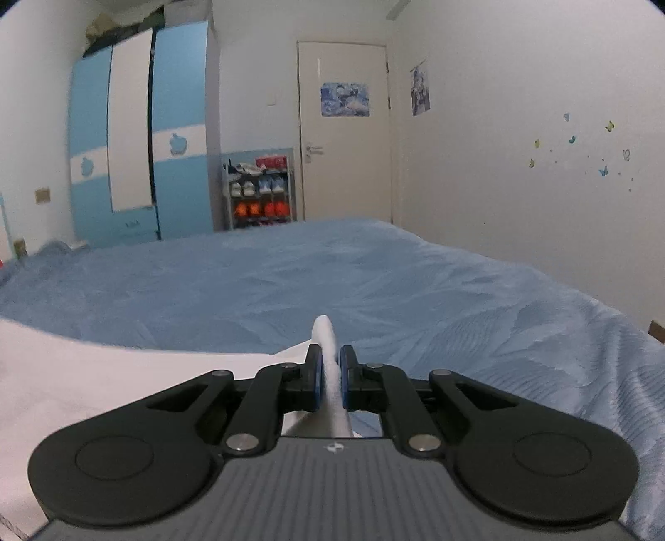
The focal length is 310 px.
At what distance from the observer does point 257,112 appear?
2258 millimetres

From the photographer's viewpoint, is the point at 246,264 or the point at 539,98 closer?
the point at 246,264

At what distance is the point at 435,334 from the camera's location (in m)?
0.335

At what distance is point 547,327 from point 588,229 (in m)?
1.032

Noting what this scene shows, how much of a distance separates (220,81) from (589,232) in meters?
2.784

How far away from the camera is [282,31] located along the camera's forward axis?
2033 millimetres

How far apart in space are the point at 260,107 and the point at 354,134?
0.859m

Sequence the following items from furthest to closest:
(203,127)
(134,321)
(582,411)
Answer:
(203,127)
(134,321)
(582,411)

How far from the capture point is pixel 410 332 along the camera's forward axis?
350 millimetres

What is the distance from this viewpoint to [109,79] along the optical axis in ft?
4.592

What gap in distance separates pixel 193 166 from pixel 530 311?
2.115m

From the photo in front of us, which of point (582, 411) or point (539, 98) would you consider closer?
point (582, 411)

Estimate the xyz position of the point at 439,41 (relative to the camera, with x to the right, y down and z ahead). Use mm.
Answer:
(725, -1742, 1598)

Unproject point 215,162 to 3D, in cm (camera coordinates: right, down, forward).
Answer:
(-90.4, -92.2, 204.9)

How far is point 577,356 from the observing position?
0.236 meters

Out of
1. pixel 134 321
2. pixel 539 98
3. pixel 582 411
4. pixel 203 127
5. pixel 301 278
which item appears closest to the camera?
pixel 582 411

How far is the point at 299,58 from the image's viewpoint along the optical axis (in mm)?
2168

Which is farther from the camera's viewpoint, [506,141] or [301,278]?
[506,141]

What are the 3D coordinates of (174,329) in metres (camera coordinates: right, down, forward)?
(-0.235, 0.061, 0.404)

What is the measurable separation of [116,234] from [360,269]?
2.103m

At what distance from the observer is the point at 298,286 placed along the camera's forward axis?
1.728 feet

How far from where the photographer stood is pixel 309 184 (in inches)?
100.09

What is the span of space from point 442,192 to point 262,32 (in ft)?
6.968
